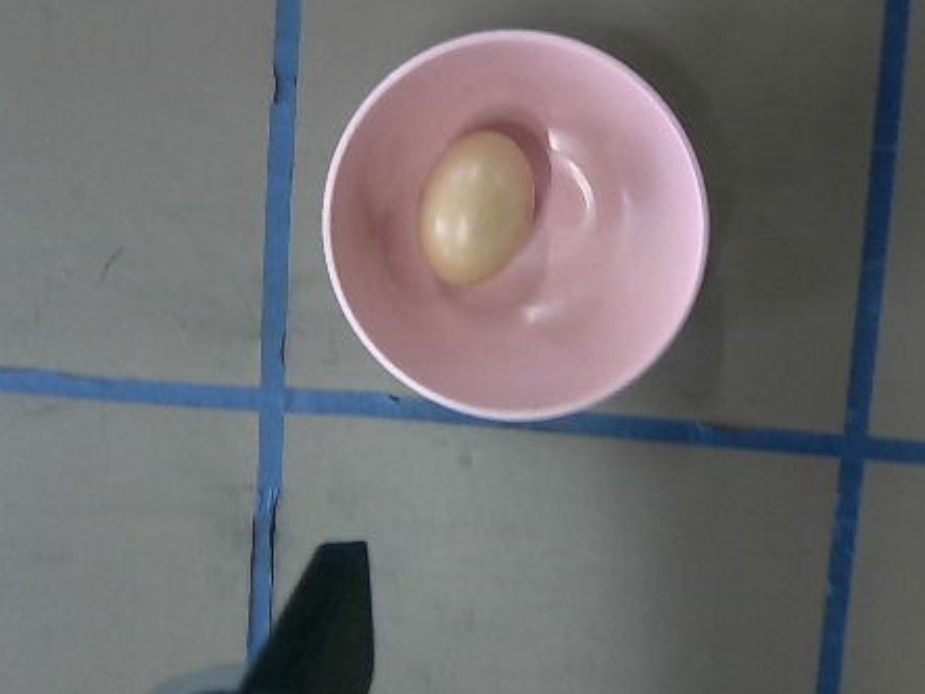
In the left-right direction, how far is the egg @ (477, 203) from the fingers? 51 millimeters left, roughly.
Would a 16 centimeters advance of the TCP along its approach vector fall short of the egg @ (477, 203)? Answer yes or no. Yes.
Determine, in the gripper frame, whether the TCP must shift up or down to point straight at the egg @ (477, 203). You'd move up.
